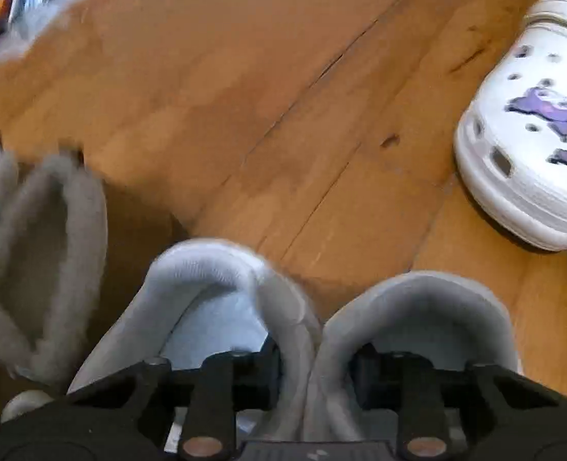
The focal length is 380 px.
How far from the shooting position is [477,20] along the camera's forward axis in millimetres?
356

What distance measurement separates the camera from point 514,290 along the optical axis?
0.667 feet

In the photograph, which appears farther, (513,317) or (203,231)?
(203,231)

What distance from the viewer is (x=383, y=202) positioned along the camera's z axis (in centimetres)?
24.5

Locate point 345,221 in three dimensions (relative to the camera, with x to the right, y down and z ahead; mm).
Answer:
(39, -6, 242)

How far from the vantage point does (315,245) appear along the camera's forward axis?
0.235 meters

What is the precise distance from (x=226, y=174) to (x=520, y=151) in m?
0.196

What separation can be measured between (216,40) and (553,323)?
1.309 ft

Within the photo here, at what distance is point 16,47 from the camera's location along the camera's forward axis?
0.499 meters

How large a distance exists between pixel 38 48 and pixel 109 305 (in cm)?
49.5

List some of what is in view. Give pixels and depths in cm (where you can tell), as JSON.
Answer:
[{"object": "slippers", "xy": [37, 245]}, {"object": "floor", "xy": [261, 45], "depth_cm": 35.5}]

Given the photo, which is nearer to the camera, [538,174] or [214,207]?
[538,174]

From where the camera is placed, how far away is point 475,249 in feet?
0.724

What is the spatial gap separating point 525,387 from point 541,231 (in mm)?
164

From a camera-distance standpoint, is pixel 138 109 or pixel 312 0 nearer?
pixel 138 109

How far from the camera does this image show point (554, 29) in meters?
0.218

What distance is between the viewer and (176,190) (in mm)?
272

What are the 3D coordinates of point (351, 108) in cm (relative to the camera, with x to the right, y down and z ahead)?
(5.3, -9.8, 29.3)
